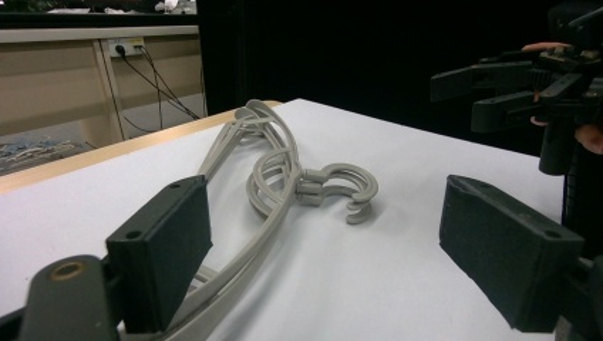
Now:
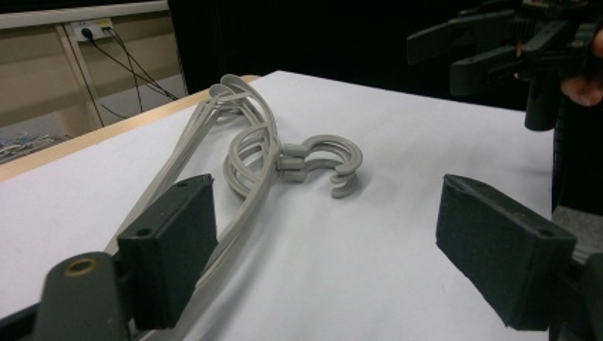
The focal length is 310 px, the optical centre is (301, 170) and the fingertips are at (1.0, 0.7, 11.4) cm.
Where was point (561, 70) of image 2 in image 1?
[575, 116]
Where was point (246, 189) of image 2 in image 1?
[267, 208]
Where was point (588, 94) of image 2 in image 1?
[599, 143]
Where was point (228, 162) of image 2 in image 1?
[251, 181]
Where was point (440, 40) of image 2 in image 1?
[462, 82]
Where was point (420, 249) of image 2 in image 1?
[429, 278]
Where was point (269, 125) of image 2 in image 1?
[291, 150]
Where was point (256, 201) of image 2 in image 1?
[277, 221]
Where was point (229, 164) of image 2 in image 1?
[252, 182]
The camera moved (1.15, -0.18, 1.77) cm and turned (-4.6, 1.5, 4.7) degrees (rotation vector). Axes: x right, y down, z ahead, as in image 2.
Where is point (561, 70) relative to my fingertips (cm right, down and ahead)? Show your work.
Match in image 1: (575, 116)
Lens distortion: small
With the camera's turn undone = (575, 116) rotated by (4.6, -1.5, -4.7) degrees = (560, 69)
Shift in x = 560 - 561 = -1 px, too small to triangulate
Depth by eye ≈ 19.9 cm
Right of the camera ≈ 16.9 cm
Down from the camera ≈ -6.5 cm
From the fingertips = (right, down, depth) - fingertips = (16.9, -6.5, 19.9) - (1.0, 0.7, 11.4) = (15.9, -7.2, 8.5) cm
Between the fingers? no
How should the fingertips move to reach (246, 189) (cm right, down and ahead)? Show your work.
Match in image 1: (267, 208)
Lens distortion: small
With the camera's turn undone = (267, 208) rotated by (4.6, -1.5, -4.7) degrees = (261, 186)
Shift in x = 261 - 246 = 15 px
Pixels from centre = 261 - 301 = -40 px
Depth = (focal length · move right - pixels from centre · move ahead) / shift = (310 · 1.15 - (-40) · 1.77) / 15 = (356.5 - (-70.8)) / 15 = 427.3 / 15 = 28.5 cm
Right of the camera = (x - centre x) · depth / focal length = (246 - 301) · 28.5 / 310 = -5.1 cm
Down from the camera = (y - centre y) · depth / focal length = (189 - 170) · 28.5 / 310 = 1.7 cm
From the fingertips = (right, down, depth) - fingertips = (-5.1, 1.7, 28.5) - (1.0, 0.7, 11.4) = (-6.1, 1.0, 17.1) cm
Between the fingers? no
